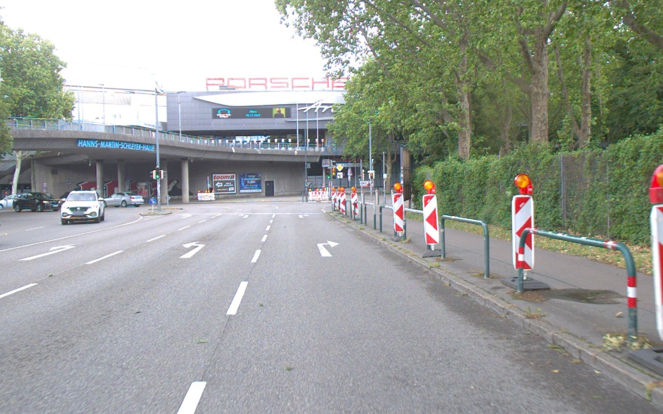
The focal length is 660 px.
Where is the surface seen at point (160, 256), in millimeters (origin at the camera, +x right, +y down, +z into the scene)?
(-4073, 1126, 15854)

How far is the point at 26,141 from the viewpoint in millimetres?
52256

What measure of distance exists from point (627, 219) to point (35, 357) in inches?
459

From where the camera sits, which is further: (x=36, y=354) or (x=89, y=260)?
(x=89, y=260)

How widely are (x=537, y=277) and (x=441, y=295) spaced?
5.32 feet

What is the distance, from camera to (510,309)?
26.4 ft

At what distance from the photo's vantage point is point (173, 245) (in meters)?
19.1

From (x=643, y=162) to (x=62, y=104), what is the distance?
75591mm

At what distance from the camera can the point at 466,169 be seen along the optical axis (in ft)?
83.4

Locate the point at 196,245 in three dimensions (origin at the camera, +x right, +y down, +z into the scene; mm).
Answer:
(-3854, 1049, 19009)

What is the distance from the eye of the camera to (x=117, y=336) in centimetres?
716

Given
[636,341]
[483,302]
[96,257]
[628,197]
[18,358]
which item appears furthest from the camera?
[96,257]

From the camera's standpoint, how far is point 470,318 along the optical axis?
8008 mm

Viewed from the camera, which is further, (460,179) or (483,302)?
(460,179)

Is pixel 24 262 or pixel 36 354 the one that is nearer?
pixel 36 354

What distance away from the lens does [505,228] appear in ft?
65.7

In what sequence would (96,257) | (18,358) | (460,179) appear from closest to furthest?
1. (18,358)
2. (96,257)
3. (460,179)

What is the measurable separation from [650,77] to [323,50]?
26255mm

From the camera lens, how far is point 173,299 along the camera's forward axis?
9.51 metres

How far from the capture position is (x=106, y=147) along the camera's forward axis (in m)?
61.9

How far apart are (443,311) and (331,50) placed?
105 feet

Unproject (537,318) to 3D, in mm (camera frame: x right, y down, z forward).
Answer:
(2292, 1178, 7322)

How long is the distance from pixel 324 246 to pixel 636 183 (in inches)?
318
